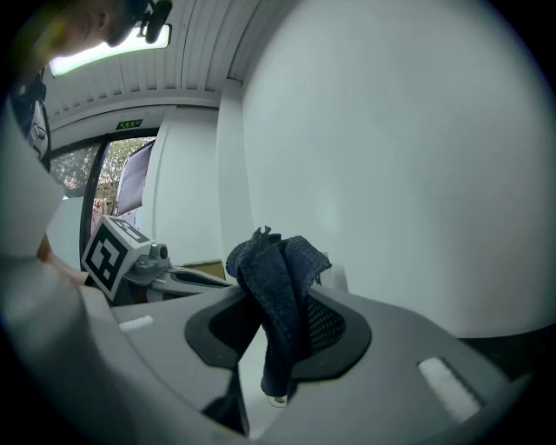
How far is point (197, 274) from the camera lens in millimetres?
177

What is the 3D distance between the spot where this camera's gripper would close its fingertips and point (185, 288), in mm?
100

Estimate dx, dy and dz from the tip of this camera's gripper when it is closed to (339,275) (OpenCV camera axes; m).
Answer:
(0.149, 0.079, 0.181)

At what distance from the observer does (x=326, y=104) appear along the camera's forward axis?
0.276 m

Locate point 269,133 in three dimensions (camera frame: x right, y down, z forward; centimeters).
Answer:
(-5.1, -41.0, 55.2)

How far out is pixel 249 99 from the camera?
31.37 inches

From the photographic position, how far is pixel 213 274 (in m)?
0.817

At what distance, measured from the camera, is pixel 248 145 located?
2.698 feet

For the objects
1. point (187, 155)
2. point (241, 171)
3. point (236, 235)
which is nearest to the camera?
point (236, 235)

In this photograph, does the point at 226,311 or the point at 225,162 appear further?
the point at 225,162

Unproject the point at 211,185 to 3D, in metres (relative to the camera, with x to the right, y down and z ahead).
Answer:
(-0.570, -0.287, 0.993)

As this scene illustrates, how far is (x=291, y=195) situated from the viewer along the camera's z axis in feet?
1.465

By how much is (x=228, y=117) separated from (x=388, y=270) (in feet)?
4.391

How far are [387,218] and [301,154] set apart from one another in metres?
0.308

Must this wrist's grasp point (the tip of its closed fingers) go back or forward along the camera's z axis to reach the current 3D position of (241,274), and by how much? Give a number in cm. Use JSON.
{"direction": "back", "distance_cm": 2.5}

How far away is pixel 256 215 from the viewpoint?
0.732 m

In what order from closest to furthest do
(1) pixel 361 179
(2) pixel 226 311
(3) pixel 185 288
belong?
(2) pixel 226 311, (3) pixel 185 288, (1) pixel 361 179

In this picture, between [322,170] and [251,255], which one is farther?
[322,170]

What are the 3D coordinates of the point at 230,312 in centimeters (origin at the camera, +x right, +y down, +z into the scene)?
(-2.9, 5.4, 6.5)

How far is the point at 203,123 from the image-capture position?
3.543ft

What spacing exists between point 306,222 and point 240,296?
0.332 meters

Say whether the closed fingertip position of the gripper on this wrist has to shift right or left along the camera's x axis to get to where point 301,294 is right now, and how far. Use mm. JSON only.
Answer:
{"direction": "right", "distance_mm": 22}

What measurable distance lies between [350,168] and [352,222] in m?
0.118

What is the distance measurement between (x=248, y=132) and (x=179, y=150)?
694mm

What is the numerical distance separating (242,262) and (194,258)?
0.986 metres

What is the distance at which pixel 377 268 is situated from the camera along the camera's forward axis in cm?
20.9

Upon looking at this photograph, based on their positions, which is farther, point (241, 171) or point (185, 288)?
point (241, 171)
